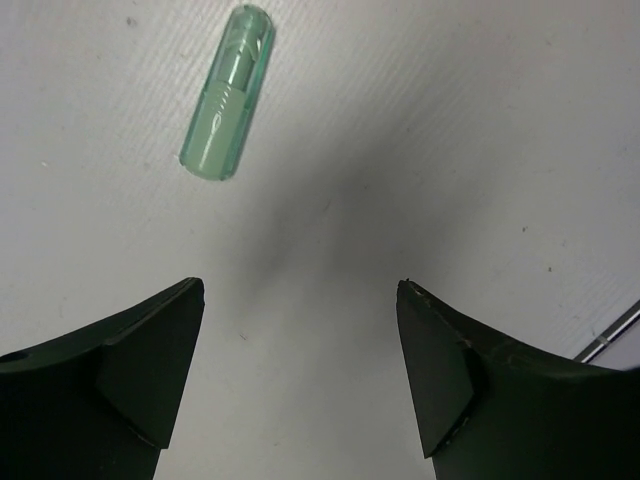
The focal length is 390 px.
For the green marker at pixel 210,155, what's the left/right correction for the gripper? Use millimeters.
Best guess: 47 mm to the left.

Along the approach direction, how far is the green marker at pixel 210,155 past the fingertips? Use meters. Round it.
0.08 m more.

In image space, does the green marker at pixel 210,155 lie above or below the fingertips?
In the image, the green marker at pixel 210,155 is above the fingertips.

